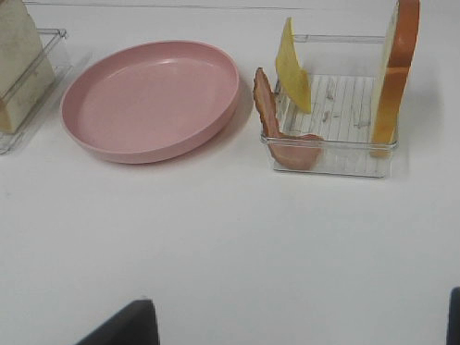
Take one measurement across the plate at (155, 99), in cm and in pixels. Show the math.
Physical size ≈ 20.0 cm
Edges: (64, 124), (239, 80)
Size in the image = √((239 - 64)² + (124 - 80)²) = 180 px
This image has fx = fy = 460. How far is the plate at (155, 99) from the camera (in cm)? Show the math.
Depth = focal length · physical size / size in the image = 460 · 20.0 / 180 = 51.1 cm
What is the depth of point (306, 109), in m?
0.539
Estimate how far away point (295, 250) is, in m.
0.423
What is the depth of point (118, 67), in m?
0.596
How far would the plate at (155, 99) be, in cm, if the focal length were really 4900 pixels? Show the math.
Depth = focal length · physical size / size in the image = 4900 · 20.0 / 180 = 544.4 cm
